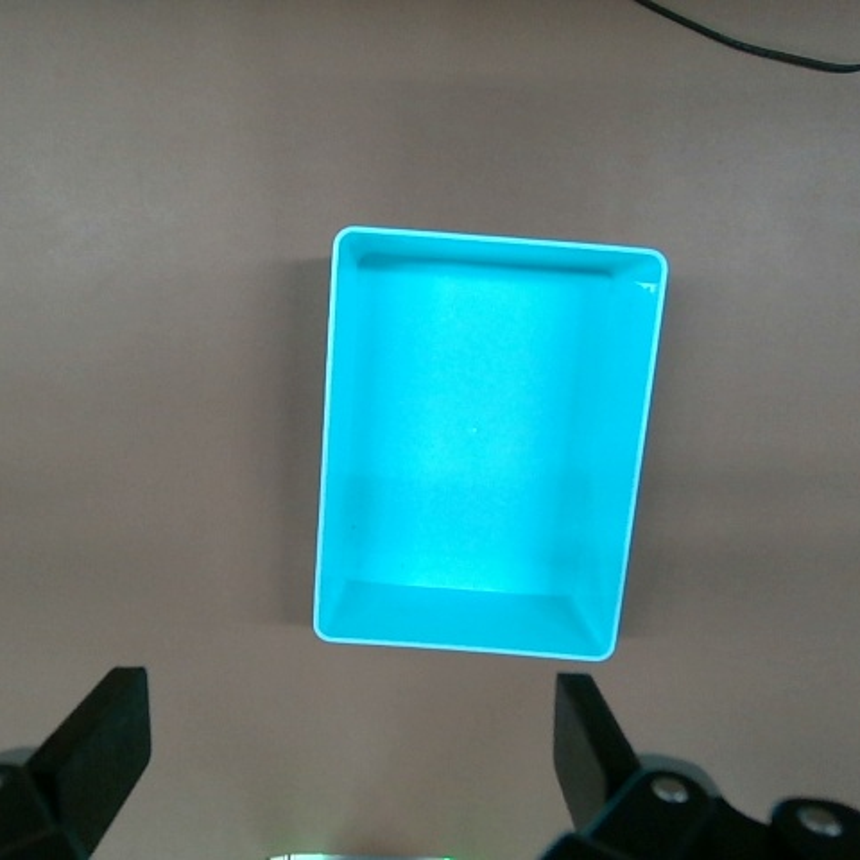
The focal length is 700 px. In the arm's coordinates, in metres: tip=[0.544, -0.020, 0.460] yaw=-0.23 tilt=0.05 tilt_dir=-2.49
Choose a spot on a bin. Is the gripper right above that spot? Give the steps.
Bin: pixel (337, 421)
Where the gripper would land: (403, 419)
Gap right in the image ≈ -0.052 m
Gap up in the image ≈ 0.006 m
Image right, in the arm's axes = (cos(yaw), sin(yaw)) = (cos(-0.23), sin(-0.23)) = (0.974, -0.228)
Image up, in the arm's axes = (-sin(yaw), cos(yaw)) = (0.228, 0.974)
Move = gap right * image right + gap up * image up = -0.052 * (0.974, -0.228) + 0.006 * (0.228, 0.974) = (-0.049, 0.018) m
New position = tip + move = (0.544, -0.020) + (-0.049, 0.018) = (0.495, -0.002) m
Distance to move = sqrt((-0.049)^2 + 0.018^2) = 0.052 m
Lined up (within 0.02 m)? 0.052 >= 0.02, so no
